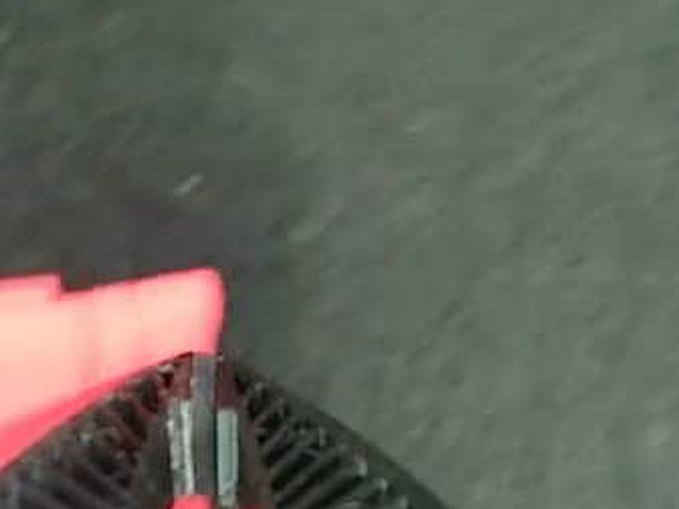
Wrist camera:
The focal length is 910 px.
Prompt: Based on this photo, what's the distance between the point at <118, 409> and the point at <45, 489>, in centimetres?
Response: About 1.8cm.

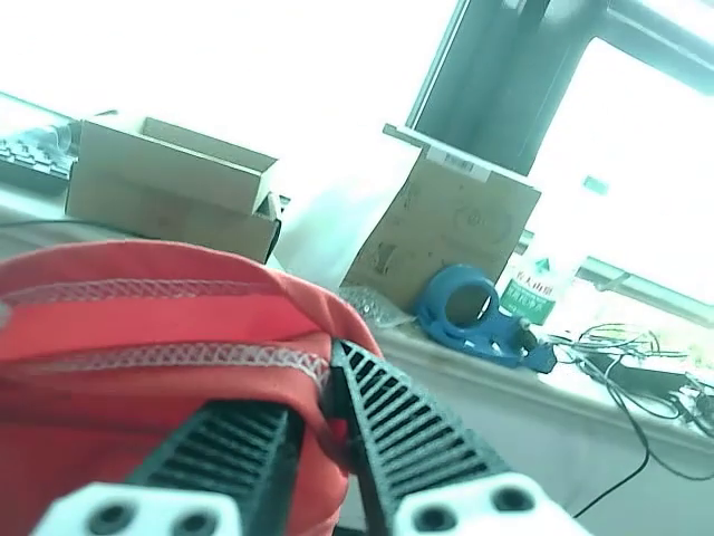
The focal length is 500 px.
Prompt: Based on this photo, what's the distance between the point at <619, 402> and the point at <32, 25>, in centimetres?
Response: About 98.7cm.

